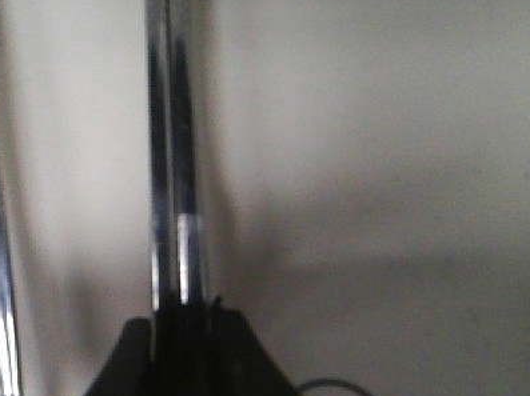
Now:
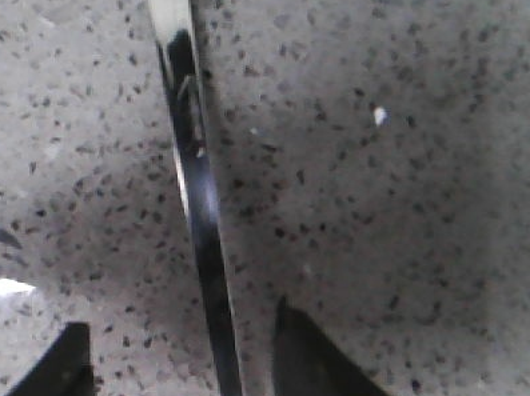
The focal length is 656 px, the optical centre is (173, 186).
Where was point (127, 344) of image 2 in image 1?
out of view
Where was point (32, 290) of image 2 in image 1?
out of view
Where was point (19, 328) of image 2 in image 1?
out of view
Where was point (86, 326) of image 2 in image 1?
on the gripper
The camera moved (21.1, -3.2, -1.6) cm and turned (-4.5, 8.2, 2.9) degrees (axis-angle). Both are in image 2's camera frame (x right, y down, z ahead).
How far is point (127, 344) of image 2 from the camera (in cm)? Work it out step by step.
Match in image 1: out of view, so can't triangulate
Estimated depth: about 15.2 cm
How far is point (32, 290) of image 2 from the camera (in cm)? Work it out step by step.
Match in image 1: out of view, so can't triangulate
Estimated depth: about 15.0 cm
